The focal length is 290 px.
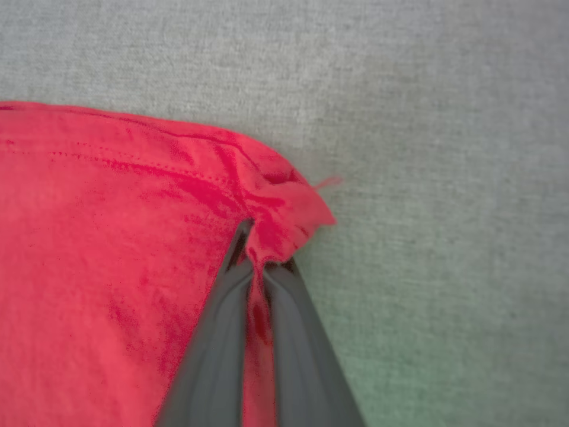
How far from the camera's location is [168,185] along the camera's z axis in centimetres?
11.0

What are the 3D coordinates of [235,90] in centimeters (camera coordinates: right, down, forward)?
(-2.0, -4.9, 11.3)

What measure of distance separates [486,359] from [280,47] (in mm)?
142

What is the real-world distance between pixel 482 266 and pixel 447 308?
0.065 feet

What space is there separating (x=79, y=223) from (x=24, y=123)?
1.98 inches

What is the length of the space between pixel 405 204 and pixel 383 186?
0.010 meters

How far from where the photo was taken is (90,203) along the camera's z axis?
0.357 ft

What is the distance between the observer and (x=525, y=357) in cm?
11.2

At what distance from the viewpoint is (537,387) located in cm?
11.2

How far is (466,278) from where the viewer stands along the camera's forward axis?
0.367 ft

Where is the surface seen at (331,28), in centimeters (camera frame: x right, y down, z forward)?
(1.9, -7.4, 11.7)

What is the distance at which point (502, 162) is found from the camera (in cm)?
11.4

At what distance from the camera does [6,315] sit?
10.3cm

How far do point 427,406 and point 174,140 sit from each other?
138 mm

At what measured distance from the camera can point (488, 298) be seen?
0.367 feet

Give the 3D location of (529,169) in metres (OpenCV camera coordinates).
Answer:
(0.091, -0.017, 0.115)

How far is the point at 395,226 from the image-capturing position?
4.39 inches

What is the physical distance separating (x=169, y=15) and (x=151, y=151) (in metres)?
0.061
